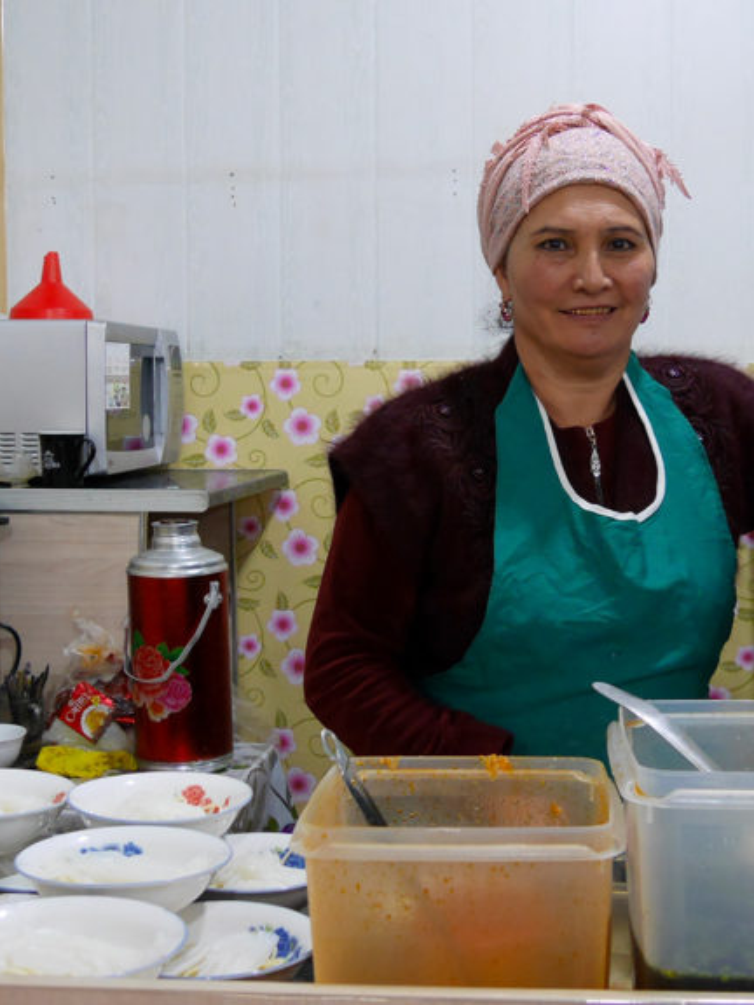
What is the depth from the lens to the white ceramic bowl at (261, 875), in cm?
104.9
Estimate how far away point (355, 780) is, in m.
0.81
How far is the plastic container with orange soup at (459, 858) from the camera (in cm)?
70.5
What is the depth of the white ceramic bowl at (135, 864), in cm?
101.5
